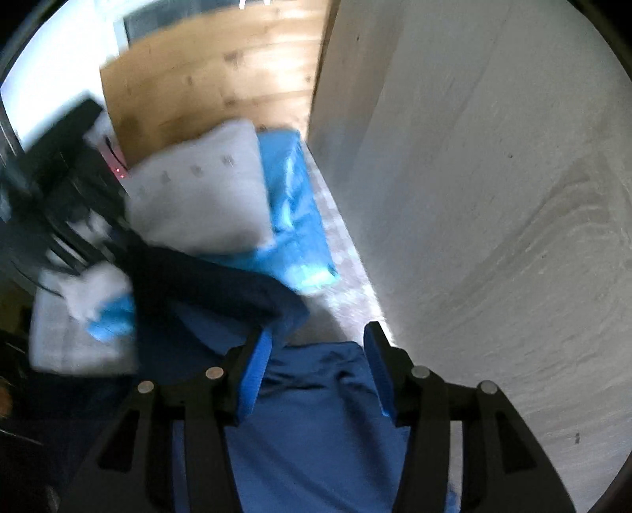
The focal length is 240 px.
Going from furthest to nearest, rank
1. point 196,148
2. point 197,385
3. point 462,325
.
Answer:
point 196,148
point 462,325
point 197,385

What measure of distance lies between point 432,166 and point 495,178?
6.5cm

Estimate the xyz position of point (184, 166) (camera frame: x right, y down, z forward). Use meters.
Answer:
(-0.155, -0.112, 0.236)

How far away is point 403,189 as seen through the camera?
0.227 m

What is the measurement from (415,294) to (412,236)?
0.059 metres

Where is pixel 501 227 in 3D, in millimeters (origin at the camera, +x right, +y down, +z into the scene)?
(126, -24, 131)

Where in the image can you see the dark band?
(205,276)

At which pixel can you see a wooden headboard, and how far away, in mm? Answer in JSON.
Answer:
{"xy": [217, 79], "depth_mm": 275}

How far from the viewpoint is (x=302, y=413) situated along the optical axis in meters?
0.181

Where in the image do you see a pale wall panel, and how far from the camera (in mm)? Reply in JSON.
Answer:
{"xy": [494, 197], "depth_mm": 133}

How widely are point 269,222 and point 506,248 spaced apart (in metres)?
0.205

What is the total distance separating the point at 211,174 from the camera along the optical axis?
0.232m

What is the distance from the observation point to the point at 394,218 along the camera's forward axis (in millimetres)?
249

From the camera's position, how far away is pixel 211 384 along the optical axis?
0.231 ft

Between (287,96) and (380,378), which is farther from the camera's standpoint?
(287,96)

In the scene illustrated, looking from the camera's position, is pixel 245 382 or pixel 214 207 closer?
pixel 245 382

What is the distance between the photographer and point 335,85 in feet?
0.954

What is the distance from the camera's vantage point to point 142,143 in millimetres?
302

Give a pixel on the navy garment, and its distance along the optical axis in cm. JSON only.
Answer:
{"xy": [316, 426], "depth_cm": 17.5}

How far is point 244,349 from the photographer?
0.312 feet

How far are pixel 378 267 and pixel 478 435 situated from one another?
0.246 m
